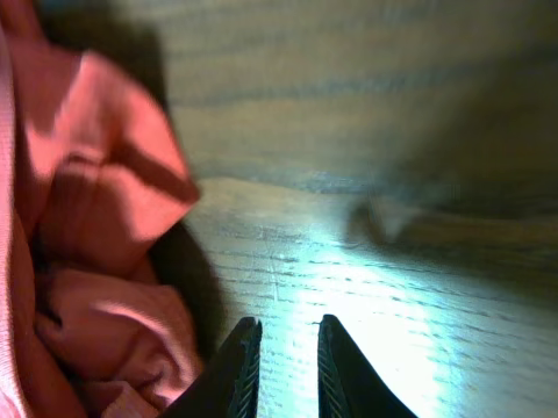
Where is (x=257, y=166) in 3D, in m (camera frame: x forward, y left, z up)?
(0.127, 0.007, 0.014)

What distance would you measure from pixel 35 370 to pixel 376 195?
0.132m

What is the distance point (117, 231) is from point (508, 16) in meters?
0.143

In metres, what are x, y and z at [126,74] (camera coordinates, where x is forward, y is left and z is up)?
(0.146, 0.059, 0.052)

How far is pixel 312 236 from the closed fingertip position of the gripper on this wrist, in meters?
0.038

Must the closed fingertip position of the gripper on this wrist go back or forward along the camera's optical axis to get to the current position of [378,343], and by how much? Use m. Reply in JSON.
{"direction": "forward", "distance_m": 0.023}

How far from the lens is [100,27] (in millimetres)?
148

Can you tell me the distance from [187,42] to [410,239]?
9.9cm

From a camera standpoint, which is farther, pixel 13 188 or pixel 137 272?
pixel 137 272

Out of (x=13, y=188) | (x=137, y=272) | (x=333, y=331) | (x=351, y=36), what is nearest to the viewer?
(x=333, y=331)

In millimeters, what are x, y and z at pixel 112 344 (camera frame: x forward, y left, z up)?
(142, 62, -51)

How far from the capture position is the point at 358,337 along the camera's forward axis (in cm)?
12.1

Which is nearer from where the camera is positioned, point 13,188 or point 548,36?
point 548,36

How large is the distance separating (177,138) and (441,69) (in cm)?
9.2

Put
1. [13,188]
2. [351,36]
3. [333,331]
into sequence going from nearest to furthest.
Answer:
[333,331]
[351,36]
[13,188]

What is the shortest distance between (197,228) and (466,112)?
0.099 meters

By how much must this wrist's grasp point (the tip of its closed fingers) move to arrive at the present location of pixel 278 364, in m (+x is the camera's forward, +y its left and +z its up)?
(0.044, 0.003, -0.023)

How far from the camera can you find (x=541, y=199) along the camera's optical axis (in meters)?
0.090

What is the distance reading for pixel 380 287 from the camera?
114mm

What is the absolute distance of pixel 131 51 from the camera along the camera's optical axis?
5.63 inches

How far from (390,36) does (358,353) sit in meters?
0.080

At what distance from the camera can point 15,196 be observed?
0.137 m

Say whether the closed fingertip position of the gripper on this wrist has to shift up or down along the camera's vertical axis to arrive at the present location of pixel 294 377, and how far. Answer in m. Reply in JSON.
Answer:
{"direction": "down", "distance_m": 0.027}

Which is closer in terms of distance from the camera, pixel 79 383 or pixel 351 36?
pixel 351 36

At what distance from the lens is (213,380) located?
0.063 m

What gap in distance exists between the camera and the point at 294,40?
112 millimetres

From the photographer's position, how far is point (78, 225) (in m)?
0.149
